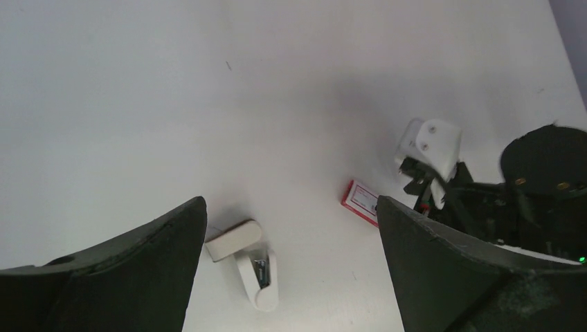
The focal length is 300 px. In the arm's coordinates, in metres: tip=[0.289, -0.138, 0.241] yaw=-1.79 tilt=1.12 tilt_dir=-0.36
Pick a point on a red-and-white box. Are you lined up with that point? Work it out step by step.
Red-and-white box: pixel (359, 200)
Going straight down, the gripper lands at: (242, 221)
Offset right in the picture ≈ 0.156 m
Offset up in the picture ≈ 0.029 m
Picture right, in the arm's axes = (cos(yaw), sin(yaw)) = (cos(-1.79), sin(-1.79)) = (-0.217, -0.976)
Picture up, in the arm's axes = (-sin(yaw), cos(yaw)) = (0.976, -0.217)
Move = offset right · picture right + offset up · picture up = 0.156 · (-0.217, -0.976) + 0.029 · (0.976, -0.217) = (-0.006, -0.159) m
Goal = tip + move = (0.289, -0.138) + (-0.006, -0.159) = (0.283, -0.297) m
Length of the move = √((-0.006)² + (-0.159)²) = 0.159 m
Lined up (within 0.02 m)? 0.159 ≥ 0.02, so no
